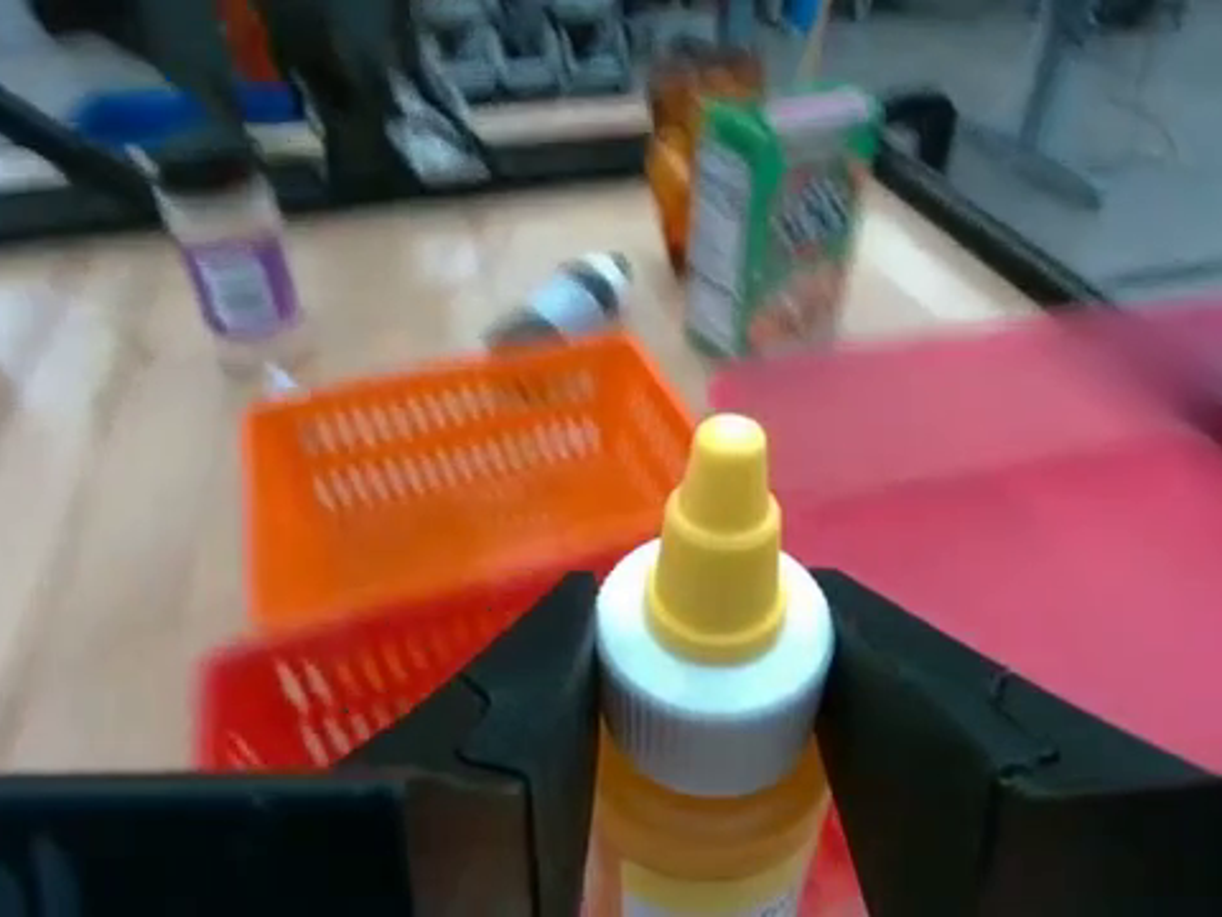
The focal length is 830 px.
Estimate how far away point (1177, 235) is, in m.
2.39
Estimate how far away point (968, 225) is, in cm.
51.7
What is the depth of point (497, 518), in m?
0.33
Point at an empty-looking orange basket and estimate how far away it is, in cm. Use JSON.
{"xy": [456, 475], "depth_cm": 33.5}
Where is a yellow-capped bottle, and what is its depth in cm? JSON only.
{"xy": [711, 607], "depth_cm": 8.4}
